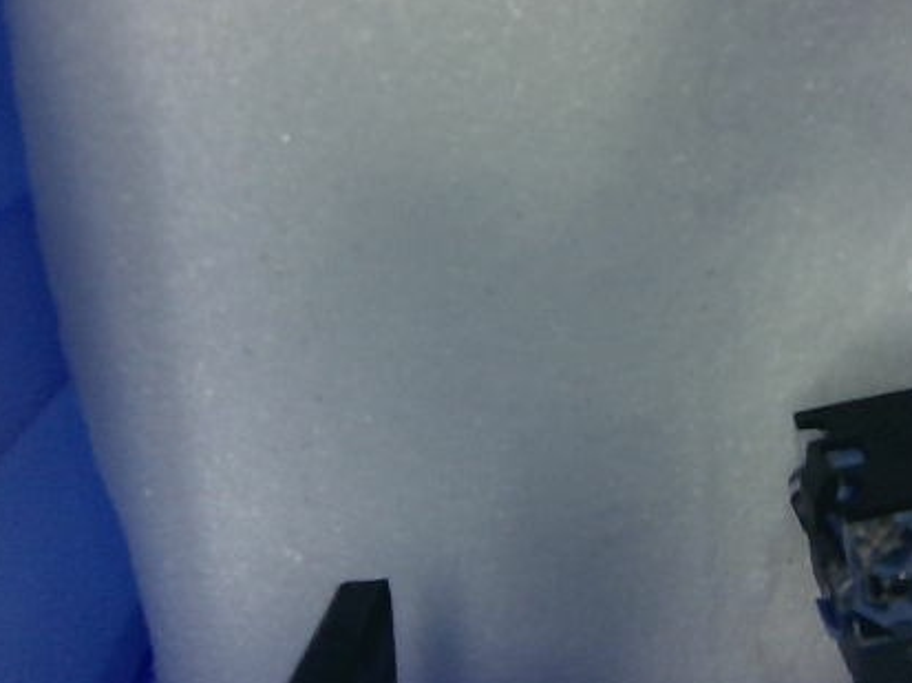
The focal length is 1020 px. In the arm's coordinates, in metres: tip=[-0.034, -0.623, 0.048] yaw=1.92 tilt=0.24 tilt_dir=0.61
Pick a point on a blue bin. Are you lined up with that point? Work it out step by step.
Blue bin: pixel (16, 664)
Spot straight below the gripper: (645, 470)
Offset right in the image: about -0.109 m
Offset up in the image: about -0.013 m
Image right, in the arm's axes = (cos(yaw), sin(yaw)) = (cos(1.92), sin(1.92)) = (-0.342, 0.940)
Image up, in the arm's axes = (-sin(yaw), cos(yaw)) = (-0.940, -0.342)
Move = offset right * image right + offset up * image up = -0.109 * (-0.342, 0.940) + (-0.013) * (-0.940, -0.342) = (0.049, -0.098) m
New position = tip + move = (-0.034, -0.623) + (0.049, -0.098) = (0.015, -0.721) m
Length of the move = sqrt(0.049^2 + (-0.098)^2) = 0.110 m
Lined up (within 0.02 m)? 0.110 >= 0.02, so no
